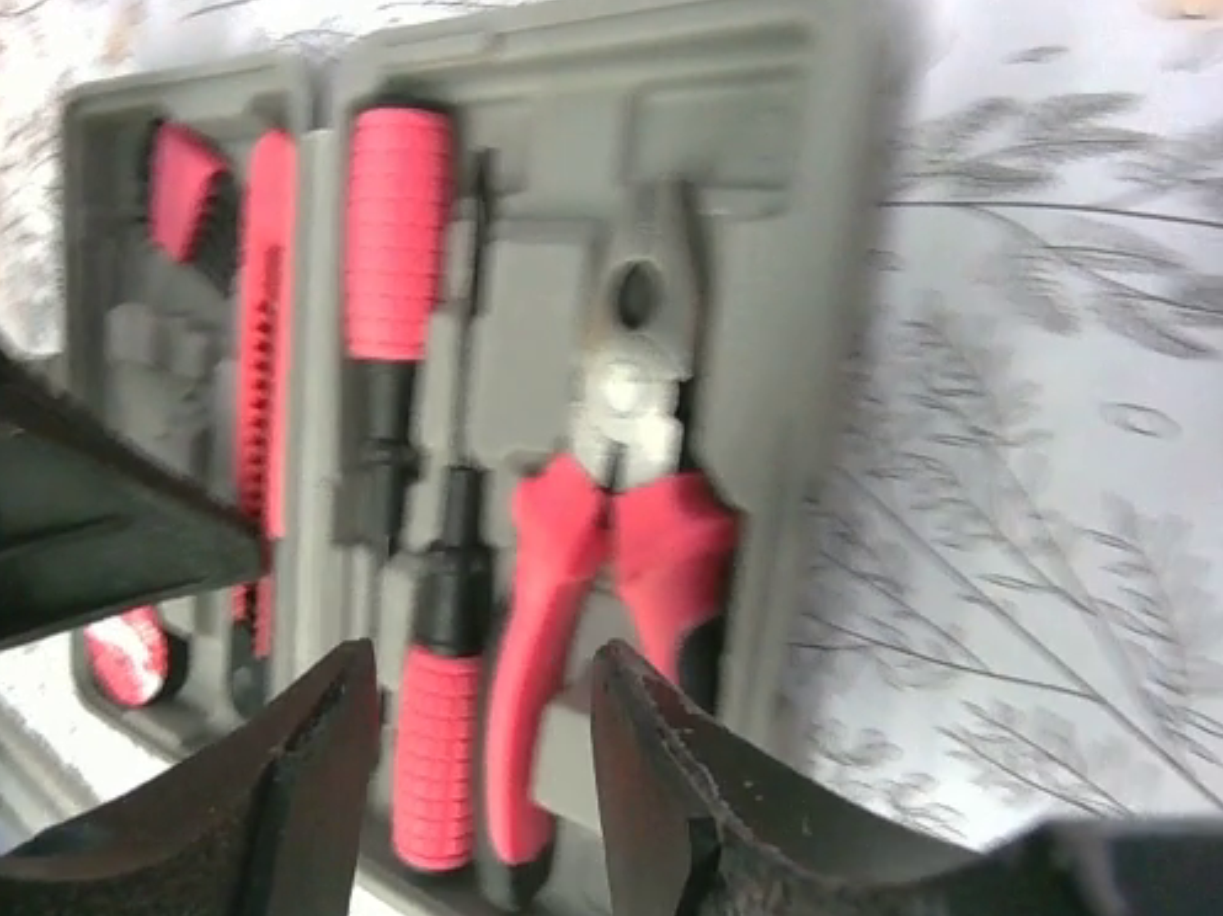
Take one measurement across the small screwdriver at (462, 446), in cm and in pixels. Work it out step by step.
Real size ≈ 16.4 cm
Endpoints: (426, 872), (487, 151)
Apparent size = √((487 − 426)² + (872 − 151)²) = 724 px
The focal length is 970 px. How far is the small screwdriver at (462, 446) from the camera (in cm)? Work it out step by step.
Depth = focal length × real size / apparent size = 970 × 16.4 / 724 = 22.0 cm
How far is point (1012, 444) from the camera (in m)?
0.16
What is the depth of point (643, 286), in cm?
17.9
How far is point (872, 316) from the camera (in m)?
0.17
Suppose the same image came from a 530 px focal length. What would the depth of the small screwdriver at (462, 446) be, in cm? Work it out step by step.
Depth = focal length × real size / apparent size = 530 × 16.4 / 724 = 12.0 cm
